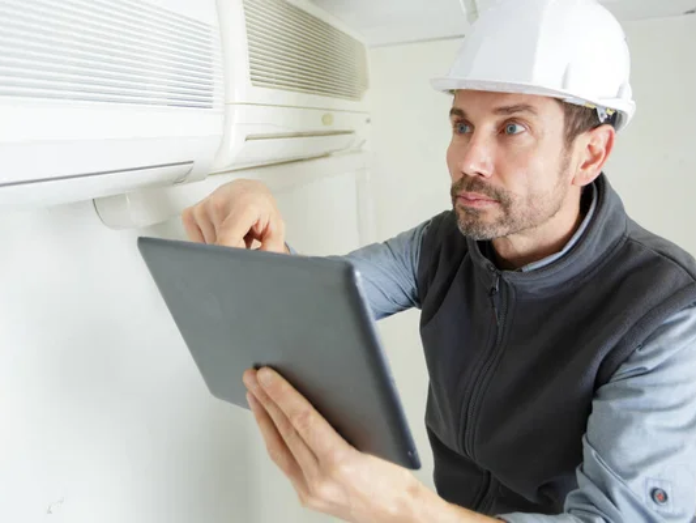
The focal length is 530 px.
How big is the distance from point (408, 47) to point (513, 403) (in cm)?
114

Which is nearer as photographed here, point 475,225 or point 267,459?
point 475,225

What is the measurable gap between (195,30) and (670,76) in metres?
1.31

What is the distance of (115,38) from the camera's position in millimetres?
525

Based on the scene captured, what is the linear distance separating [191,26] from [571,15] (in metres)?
0.57

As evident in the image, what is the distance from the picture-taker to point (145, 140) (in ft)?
1.85

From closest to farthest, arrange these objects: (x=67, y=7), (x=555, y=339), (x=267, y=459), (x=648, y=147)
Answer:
(x=67, y=7)
(x=555, y=339)
(x=267, y=459)
(x=648, y=147)

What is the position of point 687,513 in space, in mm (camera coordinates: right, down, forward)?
(435, 322, 675)

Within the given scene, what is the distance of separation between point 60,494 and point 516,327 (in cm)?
71

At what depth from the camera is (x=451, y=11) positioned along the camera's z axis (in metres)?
1.24

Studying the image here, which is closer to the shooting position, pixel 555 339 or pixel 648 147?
pixel 555 339

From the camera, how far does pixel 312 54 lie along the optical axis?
105 cm

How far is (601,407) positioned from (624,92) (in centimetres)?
51

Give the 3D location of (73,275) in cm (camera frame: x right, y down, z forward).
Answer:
(-36, 2, 70)

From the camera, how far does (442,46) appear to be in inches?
61.8

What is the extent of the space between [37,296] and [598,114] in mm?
857

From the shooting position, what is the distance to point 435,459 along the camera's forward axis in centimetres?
116

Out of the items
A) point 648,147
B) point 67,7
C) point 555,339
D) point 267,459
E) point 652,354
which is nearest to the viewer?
point 67,7

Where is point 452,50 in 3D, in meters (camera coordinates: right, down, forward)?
(0.31, -0.62, 1.56)

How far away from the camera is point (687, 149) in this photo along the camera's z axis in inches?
56.7

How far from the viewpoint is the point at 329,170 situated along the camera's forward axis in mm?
1285

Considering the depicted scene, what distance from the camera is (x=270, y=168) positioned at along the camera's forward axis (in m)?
1.05
